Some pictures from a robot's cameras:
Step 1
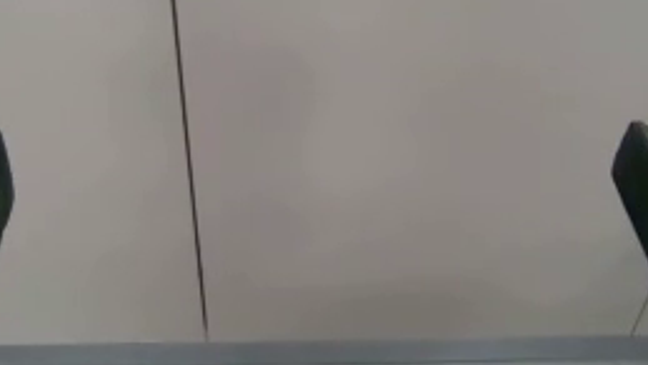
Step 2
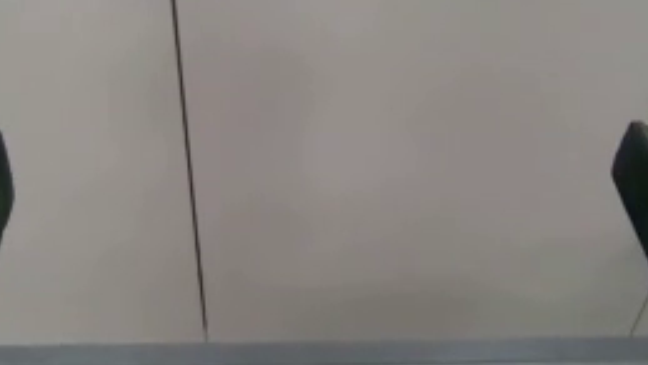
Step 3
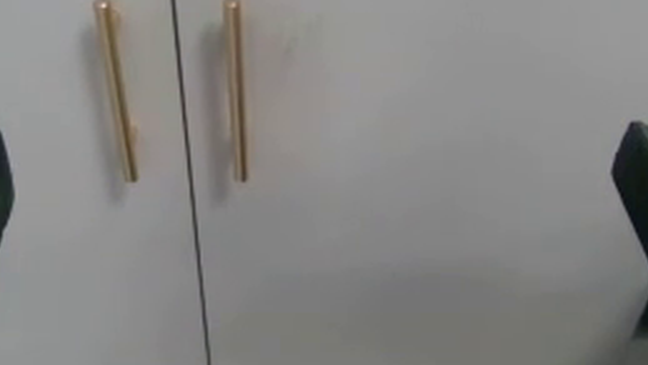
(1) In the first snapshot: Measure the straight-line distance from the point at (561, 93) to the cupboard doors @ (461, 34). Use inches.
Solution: 3.1
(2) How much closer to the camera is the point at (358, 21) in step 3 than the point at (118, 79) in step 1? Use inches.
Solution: 2.8
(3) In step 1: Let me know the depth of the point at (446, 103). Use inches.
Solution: 20.8
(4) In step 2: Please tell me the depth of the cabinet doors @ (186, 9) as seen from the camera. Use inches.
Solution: 18.9
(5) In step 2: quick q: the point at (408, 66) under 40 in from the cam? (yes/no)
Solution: yes
